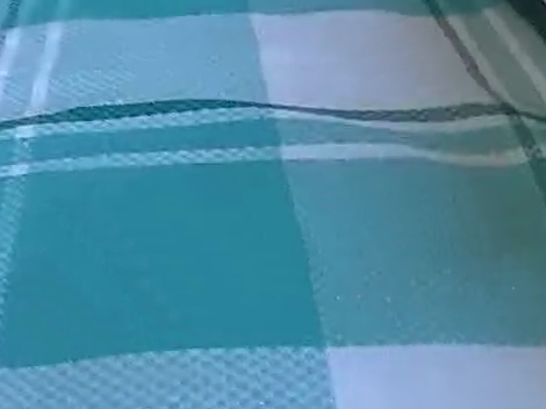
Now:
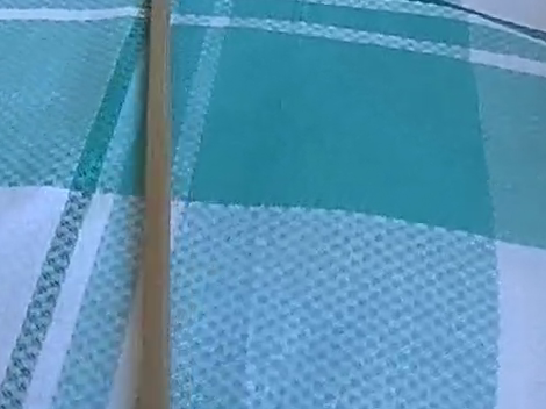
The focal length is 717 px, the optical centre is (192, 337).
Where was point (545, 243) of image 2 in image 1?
[384, 337]
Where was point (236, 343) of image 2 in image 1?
out of view
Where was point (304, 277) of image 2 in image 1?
out of view
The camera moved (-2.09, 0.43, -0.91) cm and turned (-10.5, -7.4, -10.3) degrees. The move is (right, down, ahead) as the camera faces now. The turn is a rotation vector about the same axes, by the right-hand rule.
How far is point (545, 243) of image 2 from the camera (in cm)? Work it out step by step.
Same point in image 1: (384, 337)
Lens distortion: too large to triangulate
Depth ≈ 15.7 cm
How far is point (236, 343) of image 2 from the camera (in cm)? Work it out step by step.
Same point in image 1: out of view, so can't triangulate
Depth ≈ 14.8 cm
